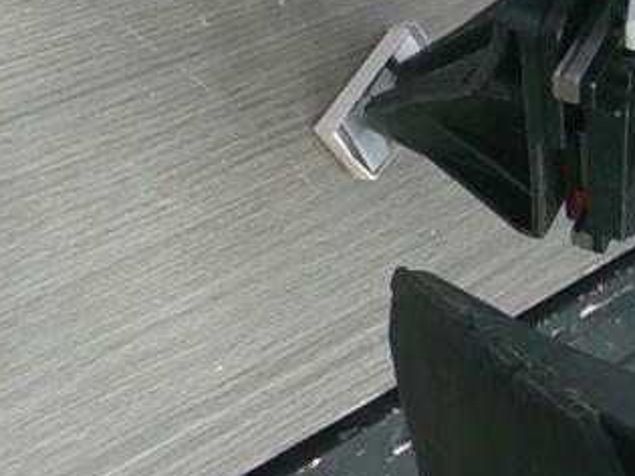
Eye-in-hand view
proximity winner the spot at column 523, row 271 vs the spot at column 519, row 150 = The spot at column 519, row 150.
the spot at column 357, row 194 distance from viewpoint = 14.3 in.
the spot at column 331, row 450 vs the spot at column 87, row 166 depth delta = 3.5 in.
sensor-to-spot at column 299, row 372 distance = 14.2 in.
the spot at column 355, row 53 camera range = 13.8 in.
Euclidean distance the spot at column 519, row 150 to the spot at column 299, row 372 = 5.0 in.
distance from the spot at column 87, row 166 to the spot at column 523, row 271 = 8.9 in.
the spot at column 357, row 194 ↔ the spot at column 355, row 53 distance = 2.2 in.
